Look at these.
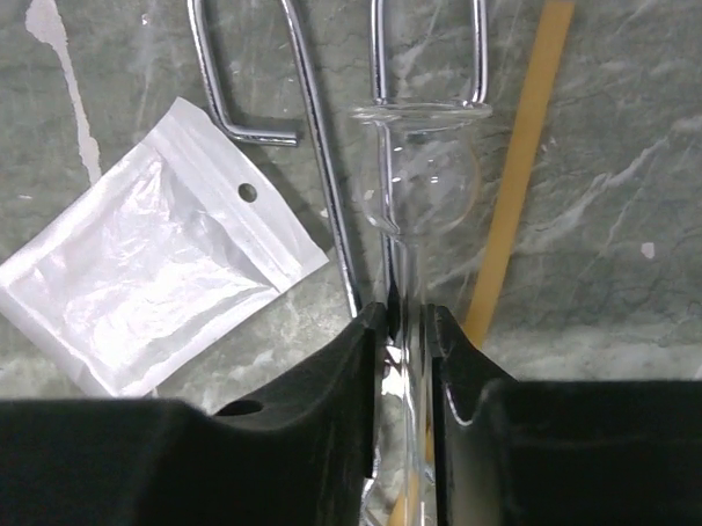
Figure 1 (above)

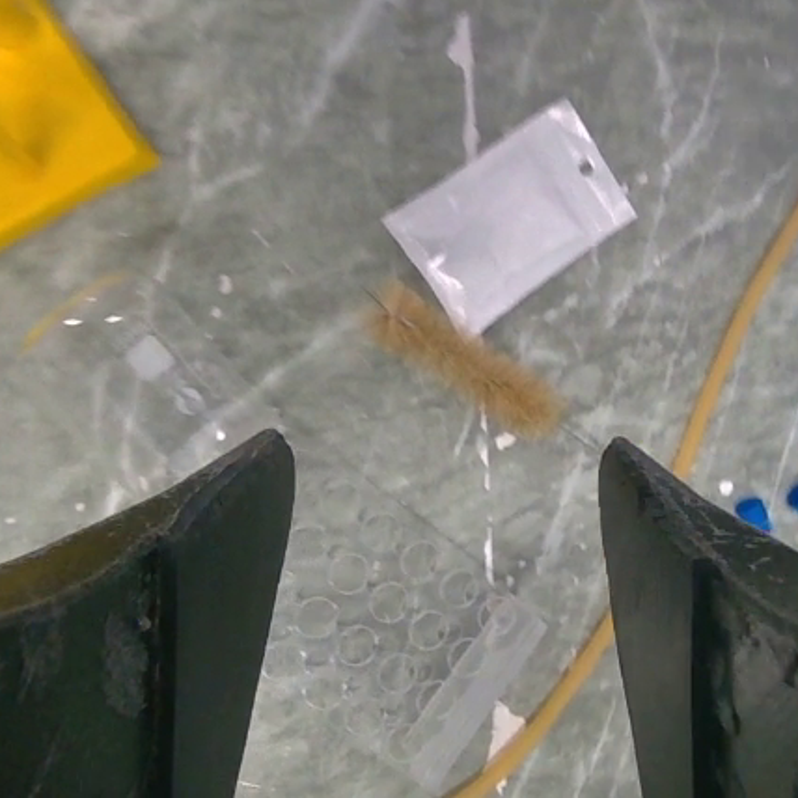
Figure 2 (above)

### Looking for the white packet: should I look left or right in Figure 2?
Right.

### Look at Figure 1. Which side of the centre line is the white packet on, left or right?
Left.

